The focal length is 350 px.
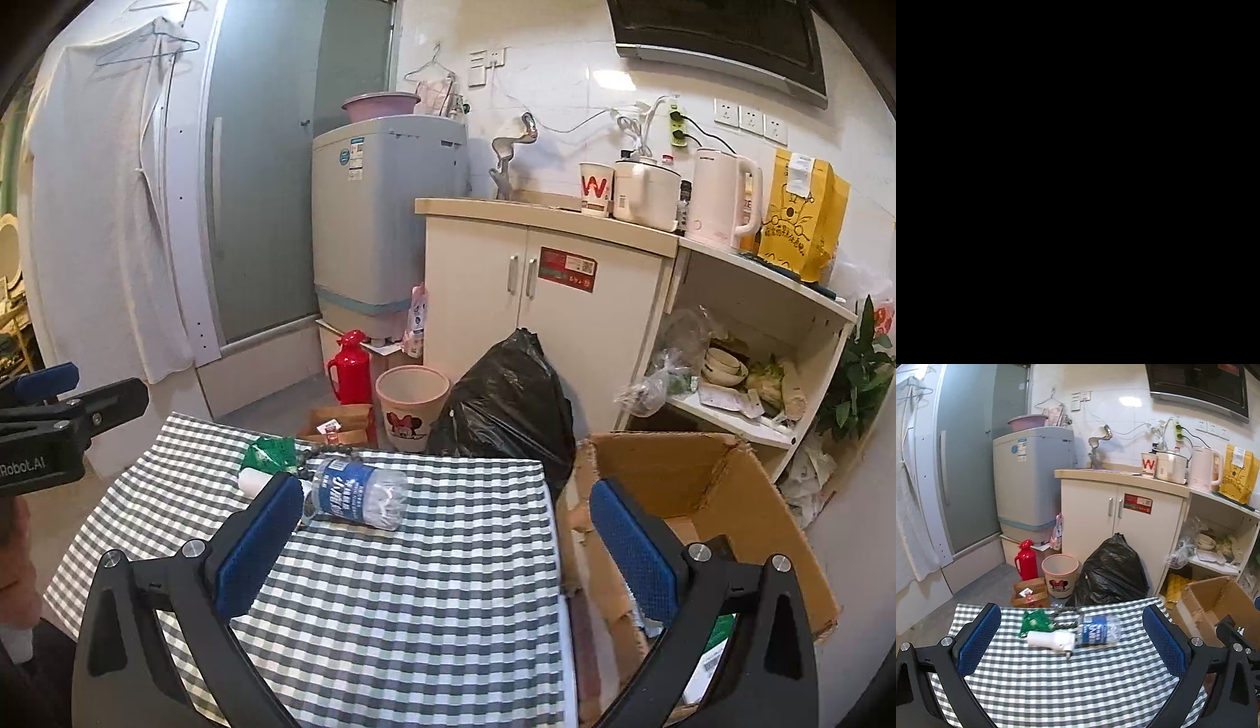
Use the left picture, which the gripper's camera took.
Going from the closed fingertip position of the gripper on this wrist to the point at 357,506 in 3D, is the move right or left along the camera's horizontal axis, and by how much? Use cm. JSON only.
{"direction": "left", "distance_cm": 8.7}

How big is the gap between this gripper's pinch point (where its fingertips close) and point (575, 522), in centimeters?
16.7

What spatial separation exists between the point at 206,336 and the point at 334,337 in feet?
1.749

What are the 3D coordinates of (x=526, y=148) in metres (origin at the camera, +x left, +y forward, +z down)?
(-0.289, 1.043, -0.831)

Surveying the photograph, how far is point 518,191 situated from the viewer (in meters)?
1.143

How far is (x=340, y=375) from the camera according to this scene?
1.116 m

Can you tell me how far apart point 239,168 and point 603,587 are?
4.760 feet

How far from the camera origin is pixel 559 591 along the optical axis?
25.0 centimetres

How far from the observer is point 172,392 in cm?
100.7

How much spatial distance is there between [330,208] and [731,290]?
4.480 feet

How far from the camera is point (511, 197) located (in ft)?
3.589

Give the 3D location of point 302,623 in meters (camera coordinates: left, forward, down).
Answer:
(0.126, 0.223, 0.214)

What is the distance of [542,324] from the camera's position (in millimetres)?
843

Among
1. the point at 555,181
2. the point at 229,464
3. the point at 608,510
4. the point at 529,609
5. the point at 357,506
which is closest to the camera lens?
the point at 608,510

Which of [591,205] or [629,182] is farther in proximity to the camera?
[591,205]

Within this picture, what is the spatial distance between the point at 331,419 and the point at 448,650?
767mm

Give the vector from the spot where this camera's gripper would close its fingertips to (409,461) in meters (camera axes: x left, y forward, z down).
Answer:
(0.048, 0.281, 0.067)

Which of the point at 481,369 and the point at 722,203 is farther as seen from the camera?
the point at 481,369

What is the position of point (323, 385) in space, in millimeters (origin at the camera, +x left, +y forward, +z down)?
(559, 1485, 39)

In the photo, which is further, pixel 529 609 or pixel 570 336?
pixel 570 336

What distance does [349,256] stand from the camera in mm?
1101

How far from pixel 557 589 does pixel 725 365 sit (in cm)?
83.1

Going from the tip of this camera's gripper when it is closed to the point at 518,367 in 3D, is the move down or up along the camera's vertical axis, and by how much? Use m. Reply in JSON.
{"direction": "up", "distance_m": 0.060}

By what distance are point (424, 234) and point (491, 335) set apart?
43.3 centimetres

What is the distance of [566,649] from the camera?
20.0 cm

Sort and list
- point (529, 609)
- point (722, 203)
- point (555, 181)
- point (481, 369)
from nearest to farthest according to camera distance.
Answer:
point (529, 609) → point (722, 203) → point (481, 369) → point (555, 181)

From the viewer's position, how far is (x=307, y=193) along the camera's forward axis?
117.1 cm
